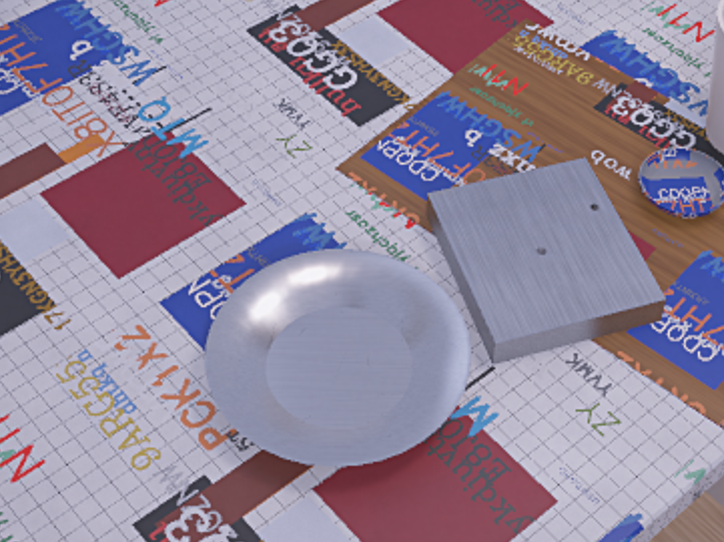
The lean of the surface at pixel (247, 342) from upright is 64°.
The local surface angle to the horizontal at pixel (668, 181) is 0°.
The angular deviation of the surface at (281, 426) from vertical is 64°.
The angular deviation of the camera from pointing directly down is 39°.
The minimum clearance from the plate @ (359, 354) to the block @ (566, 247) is 1.0 cm.
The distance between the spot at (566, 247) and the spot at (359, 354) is 13.9 cm.
